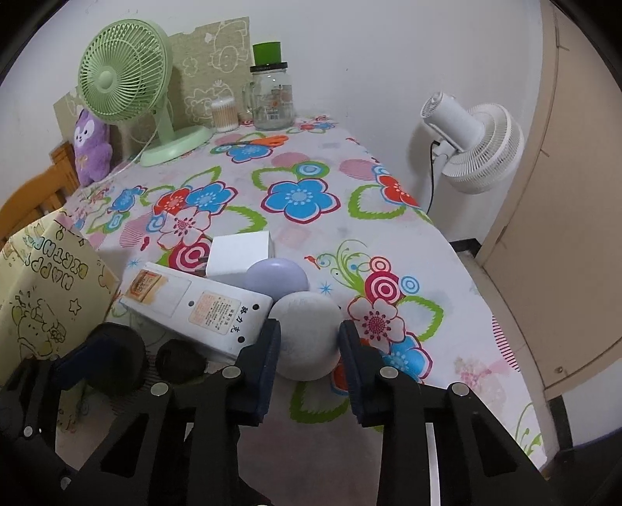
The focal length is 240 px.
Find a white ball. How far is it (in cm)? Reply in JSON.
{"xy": [310, 317], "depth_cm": 12.5}
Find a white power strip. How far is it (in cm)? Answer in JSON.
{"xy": [221, 317], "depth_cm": 13.5}
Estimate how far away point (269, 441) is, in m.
0.104
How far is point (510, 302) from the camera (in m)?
0.882
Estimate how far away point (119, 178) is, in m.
0.360
